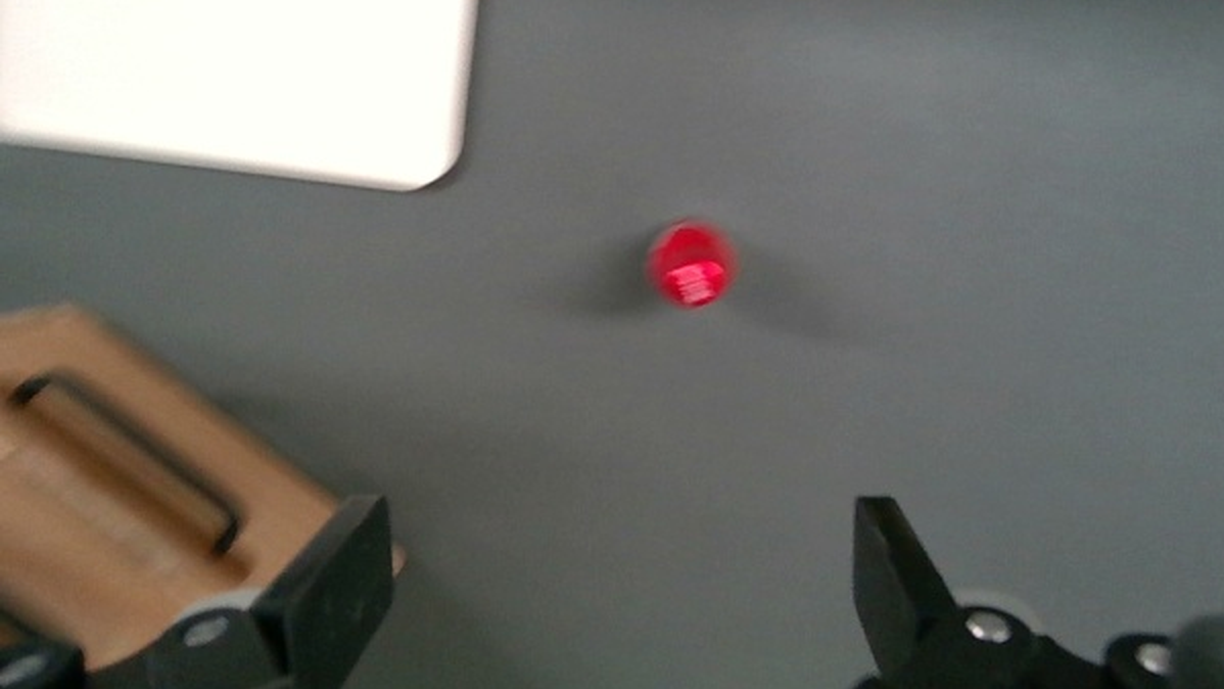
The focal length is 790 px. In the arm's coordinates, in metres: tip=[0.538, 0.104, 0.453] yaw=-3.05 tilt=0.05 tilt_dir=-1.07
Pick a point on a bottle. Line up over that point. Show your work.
Bottle: at (693, 266)
Going straight down, the gripper lands at: (663, 268)
Gap right in the picture ≈ 0.021 m
Gap up in the picture ≈ 0.002 m
Picture right, in the arm's axes = (cos(yaw), sin(yaw)) = (cos(-3.05), sin(-3.05)) = (-0.996, -0.091)
Picture up, in the arm's axes = (-sin(yaw), cos(yaw)) = (0.091, -0.996)
Move = gap right · picture right + gap up · picture up = 0.021 · (-0.996, -0.091) + 0.002 · (0.091, -0.996) = (-0.021, -0.004) m
Target = tip + move = (0.538, 0.104) + (-0.021, -0.004) = (0.517, 0.100) m
Length of the move = √((-0.021)² + (-0.004)²) = 0.021 m
Lined up before moving (within 0.02 m)? 0.021 ≥ 0.02, so no
